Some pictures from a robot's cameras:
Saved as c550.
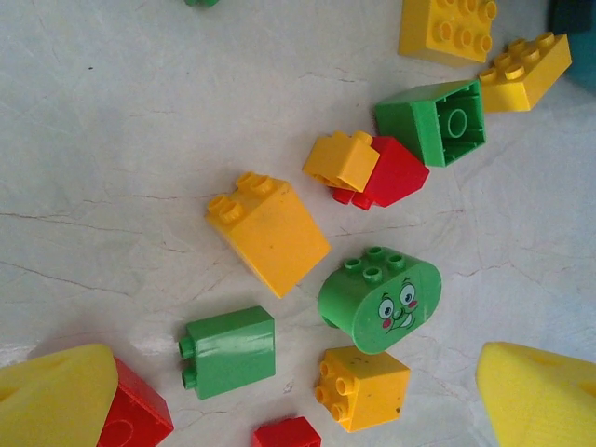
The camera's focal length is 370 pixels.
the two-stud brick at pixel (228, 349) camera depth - 164 mm
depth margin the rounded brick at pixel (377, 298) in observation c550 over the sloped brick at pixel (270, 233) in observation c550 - 36 mm
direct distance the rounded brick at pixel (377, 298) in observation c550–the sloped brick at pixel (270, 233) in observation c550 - 70 mm
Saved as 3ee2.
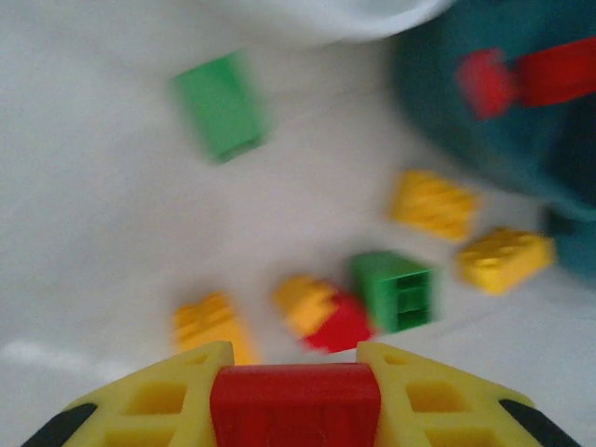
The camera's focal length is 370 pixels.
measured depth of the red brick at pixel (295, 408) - 64 mm
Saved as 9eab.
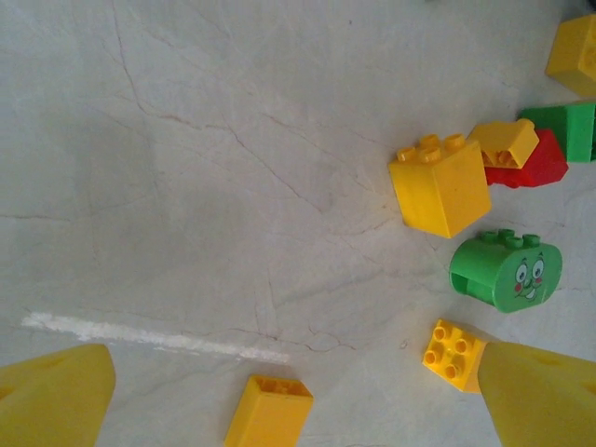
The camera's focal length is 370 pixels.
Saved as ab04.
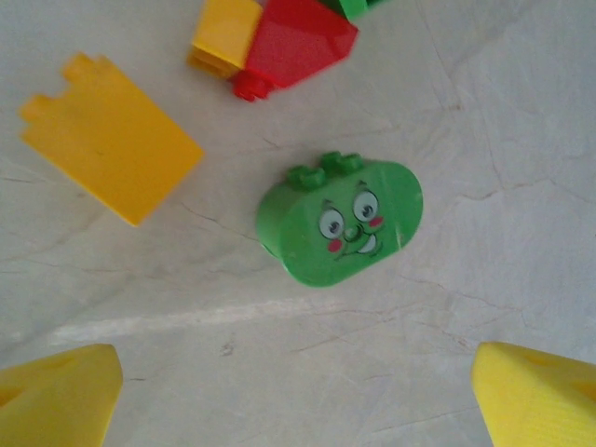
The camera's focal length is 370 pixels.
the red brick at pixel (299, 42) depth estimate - 114 mm
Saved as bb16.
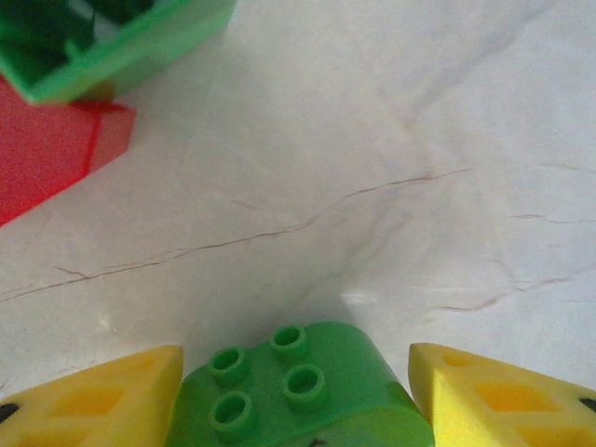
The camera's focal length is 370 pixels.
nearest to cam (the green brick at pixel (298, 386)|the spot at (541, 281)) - the green brick at pixel (298, 386)
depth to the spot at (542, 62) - 102 mm
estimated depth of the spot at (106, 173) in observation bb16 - 86 mm
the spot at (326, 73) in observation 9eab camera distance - 167 mm
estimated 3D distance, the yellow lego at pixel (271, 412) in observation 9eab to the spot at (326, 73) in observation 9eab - 161 mm
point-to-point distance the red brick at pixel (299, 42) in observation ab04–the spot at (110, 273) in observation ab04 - 109 mm
